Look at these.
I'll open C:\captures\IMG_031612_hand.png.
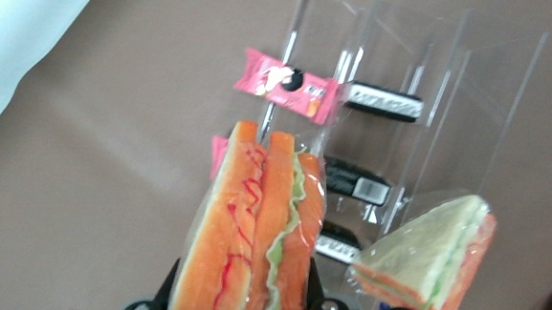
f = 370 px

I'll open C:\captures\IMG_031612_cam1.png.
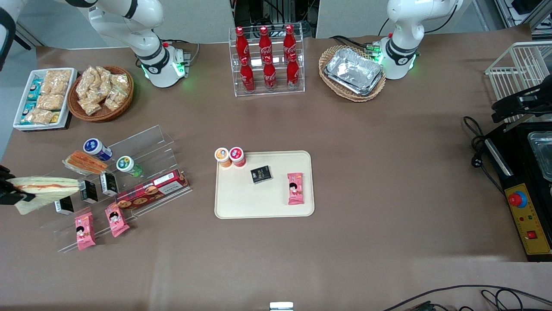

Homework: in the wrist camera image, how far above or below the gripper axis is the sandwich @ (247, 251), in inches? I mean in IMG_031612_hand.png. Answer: 0.8 in up
